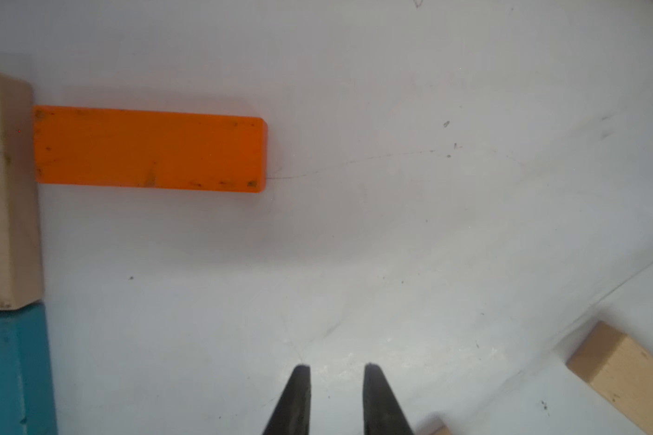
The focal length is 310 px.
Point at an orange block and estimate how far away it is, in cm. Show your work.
Position in the image: (95, 146)
Edges: (34, 144), (265, 154)
Apparent size = sqrt((265 - 34)**2 + (154 - 144)**2) = 231 px
Actual size ~ 9.1 cm
Depth = focal length * actual size / apparent size = 310 * 9.1 / 231 = 12.2 cm
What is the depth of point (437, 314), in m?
0.153
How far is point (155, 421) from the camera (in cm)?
15.0
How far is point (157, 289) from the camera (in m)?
0.143
